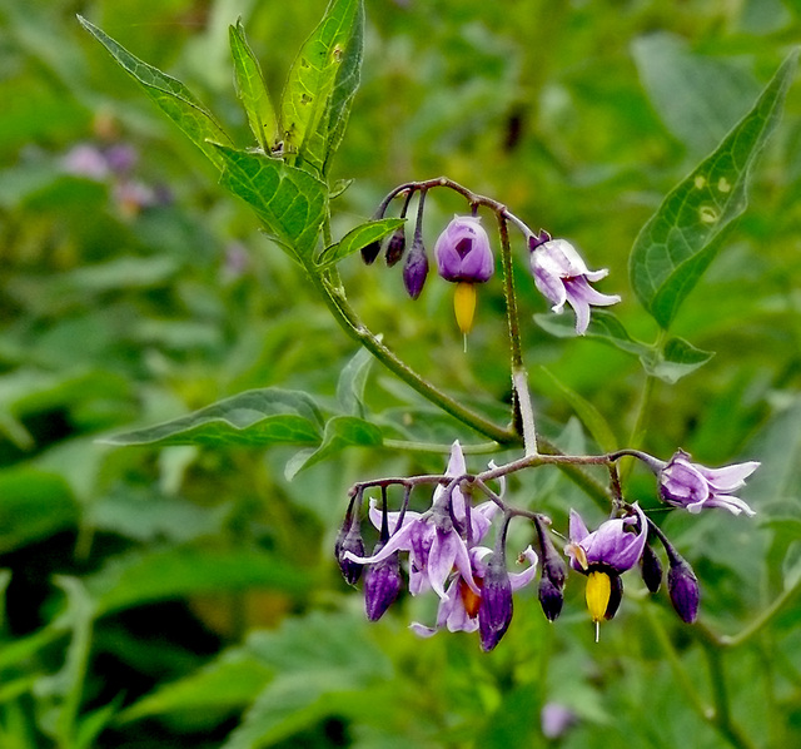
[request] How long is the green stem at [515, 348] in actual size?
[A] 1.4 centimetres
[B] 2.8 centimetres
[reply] B
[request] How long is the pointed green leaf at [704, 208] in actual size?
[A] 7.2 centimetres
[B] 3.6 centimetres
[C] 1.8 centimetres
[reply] B
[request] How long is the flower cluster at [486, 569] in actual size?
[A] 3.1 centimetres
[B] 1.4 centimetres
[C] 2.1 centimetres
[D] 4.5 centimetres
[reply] D
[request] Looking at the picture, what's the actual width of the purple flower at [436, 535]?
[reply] 1.5 centimetres
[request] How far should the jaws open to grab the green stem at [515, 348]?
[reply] 0.1 centimetres
